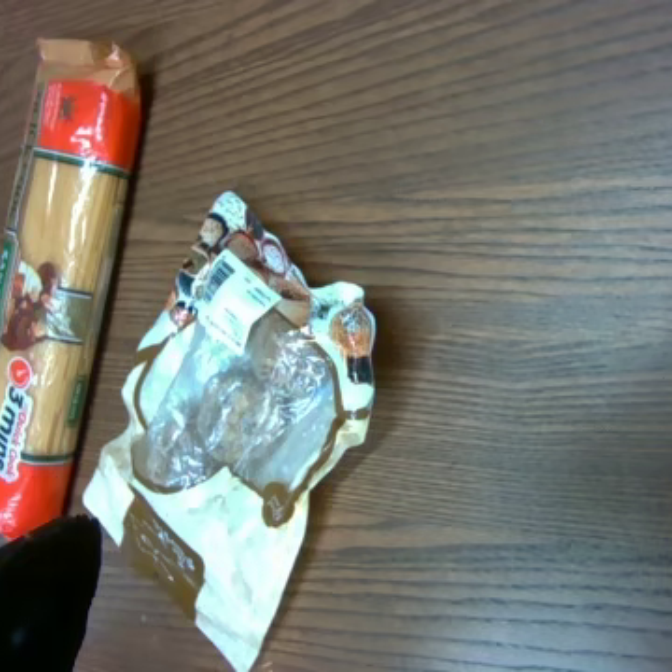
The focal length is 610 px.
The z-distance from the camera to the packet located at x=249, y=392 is thirty centimetres.
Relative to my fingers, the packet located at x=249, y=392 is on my left.
